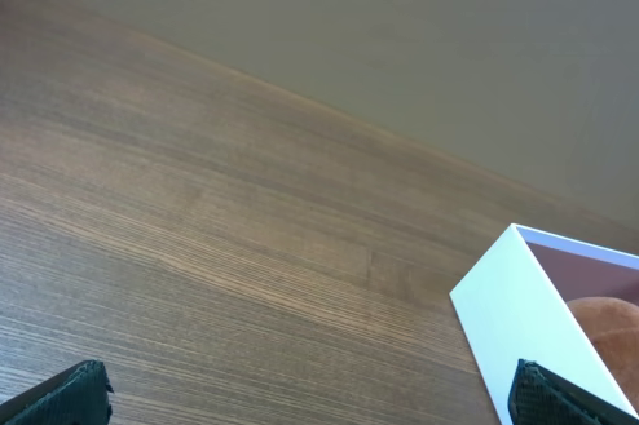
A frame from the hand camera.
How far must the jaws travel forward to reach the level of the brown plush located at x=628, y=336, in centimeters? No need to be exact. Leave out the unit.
16
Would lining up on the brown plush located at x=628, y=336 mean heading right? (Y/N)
Y
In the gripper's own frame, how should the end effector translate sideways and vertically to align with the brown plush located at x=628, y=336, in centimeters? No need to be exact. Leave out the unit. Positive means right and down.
23, 12
